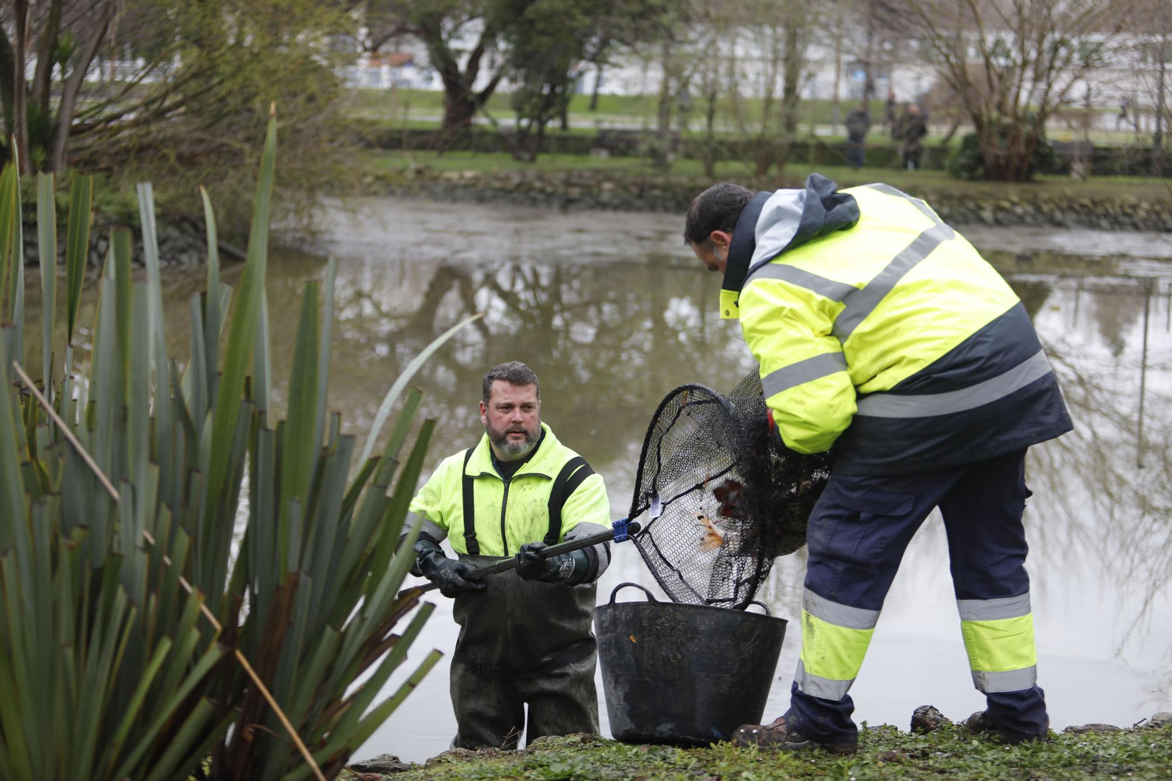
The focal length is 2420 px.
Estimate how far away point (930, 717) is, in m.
8.039
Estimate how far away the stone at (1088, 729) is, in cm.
844.1
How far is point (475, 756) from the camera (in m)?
7.824
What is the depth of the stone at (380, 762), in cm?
798.0
